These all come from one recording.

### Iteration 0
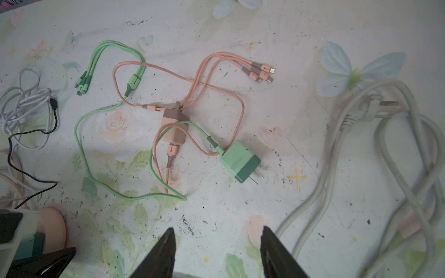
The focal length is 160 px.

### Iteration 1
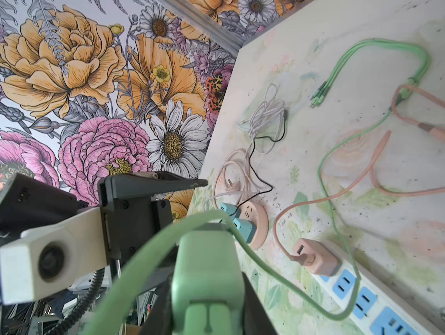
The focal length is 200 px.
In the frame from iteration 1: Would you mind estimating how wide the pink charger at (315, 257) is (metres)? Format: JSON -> {"result_m": 0.039}
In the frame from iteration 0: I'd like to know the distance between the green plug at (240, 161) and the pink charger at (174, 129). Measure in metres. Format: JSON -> {"result_m": 0.104}
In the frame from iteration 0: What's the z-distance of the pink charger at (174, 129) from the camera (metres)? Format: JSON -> {"result_m": 0.228}
